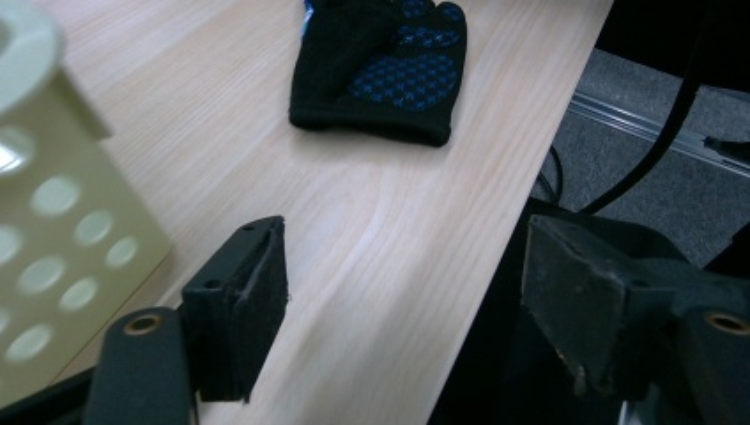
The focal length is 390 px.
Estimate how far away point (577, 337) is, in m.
0.076
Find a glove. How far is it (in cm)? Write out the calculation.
Pixel: (379, 69)
Edge pixels: (299, 55), (461, 76)
Size in pixels = √((461 − 299)² + (76 − 55)²) = 163 px
Actual size ≈ 7.6 cm
Depth = focal length × actual size / size in pixels = 390 × 7.6 / 163 = 18.2 cm
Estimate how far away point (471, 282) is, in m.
0.138
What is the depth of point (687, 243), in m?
0.899
